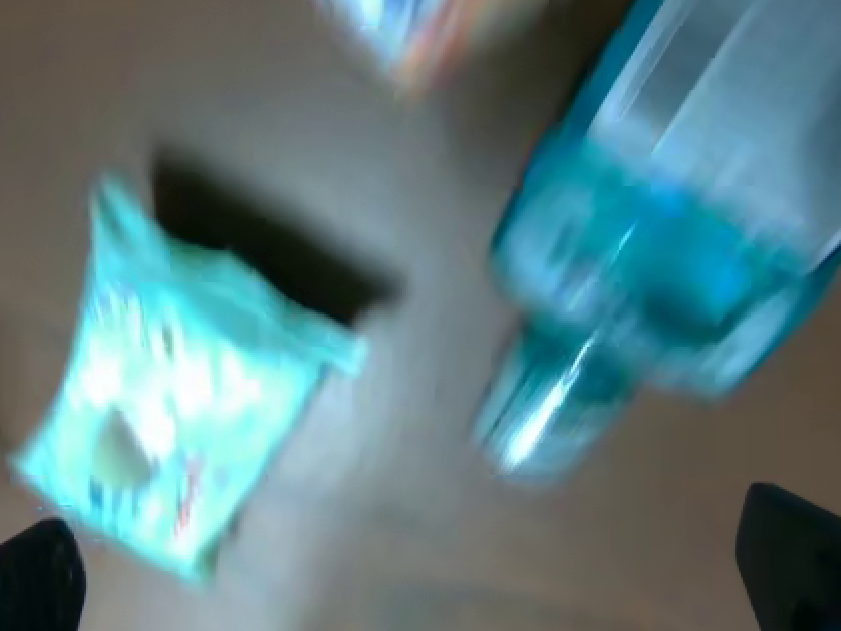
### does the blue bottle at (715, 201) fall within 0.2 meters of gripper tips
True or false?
True.

